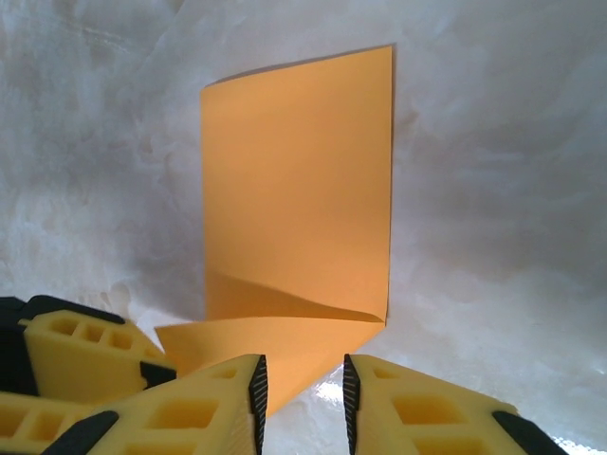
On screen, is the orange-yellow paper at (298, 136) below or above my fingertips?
above

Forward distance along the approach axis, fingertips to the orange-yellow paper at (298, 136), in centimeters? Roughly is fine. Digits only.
9

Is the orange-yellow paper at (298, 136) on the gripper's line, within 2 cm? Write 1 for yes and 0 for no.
0

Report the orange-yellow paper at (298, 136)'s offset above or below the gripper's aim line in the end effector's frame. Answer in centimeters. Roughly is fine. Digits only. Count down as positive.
-4

